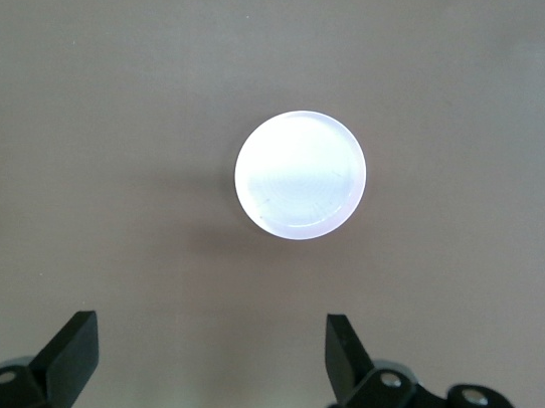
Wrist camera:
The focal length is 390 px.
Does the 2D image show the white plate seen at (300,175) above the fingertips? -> yes
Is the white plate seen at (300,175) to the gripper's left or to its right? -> right
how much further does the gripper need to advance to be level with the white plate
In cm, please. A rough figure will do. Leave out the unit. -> 40
